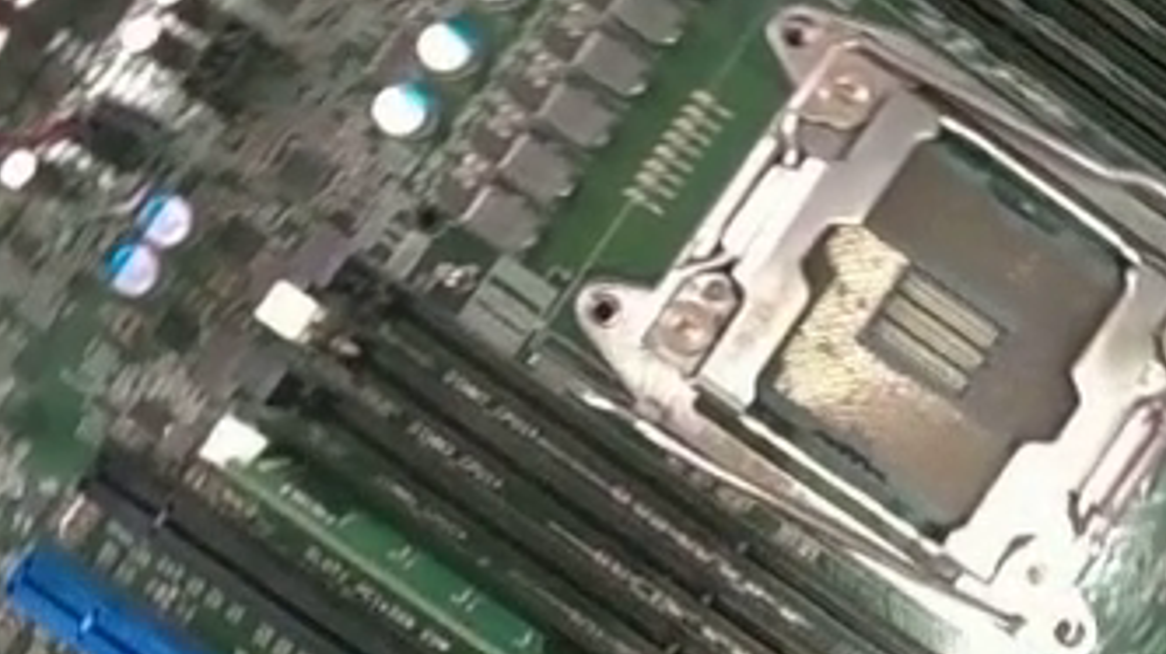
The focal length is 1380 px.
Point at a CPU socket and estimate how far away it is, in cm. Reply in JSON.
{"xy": [943, 333], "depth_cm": 23.0}
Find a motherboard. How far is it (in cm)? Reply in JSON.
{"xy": [677, 236], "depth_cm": 23.1}
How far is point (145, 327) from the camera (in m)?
0.229
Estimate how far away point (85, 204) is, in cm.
22.9
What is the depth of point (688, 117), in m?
0.230
